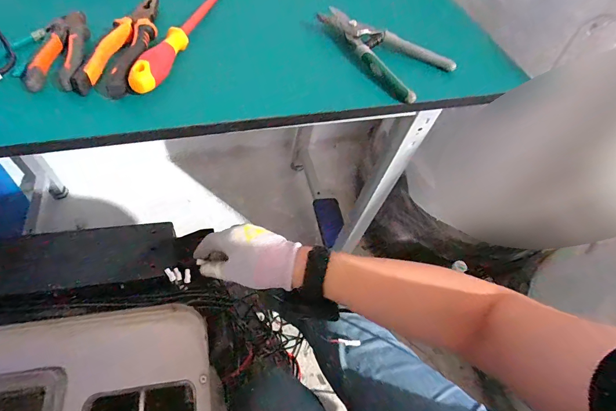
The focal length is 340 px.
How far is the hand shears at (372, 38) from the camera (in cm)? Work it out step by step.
Opposite edges: (317, 13), (449, 73)
Real size parallel to the image plane ≈ 19.3 cm
Apparent size = sqrt((449 - 317)^2 + (73 - 13)^2) = 145 px
Distance = focal length * real size / apparent size = 340 * 19.3 / 145 = 45.3 cm
